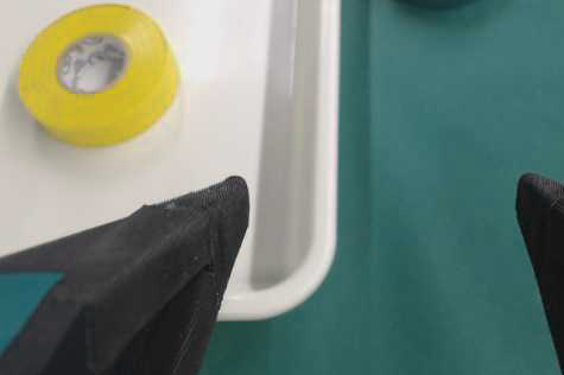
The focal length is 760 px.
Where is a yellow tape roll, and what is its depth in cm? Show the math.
Pixel: (99, 77)
Endpoints: (28, 111), (166, 42)
Apparent size = √((166 - 28)² + (111 - 42)²) = 154 px
Actual size ≈ 7.3 cm
Distance = focal length × actual size / apparent size = 760 × 7.3 / 154 = 36.0 cm
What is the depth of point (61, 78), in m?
0.370
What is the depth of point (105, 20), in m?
0.382
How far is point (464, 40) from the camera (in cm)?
39.6
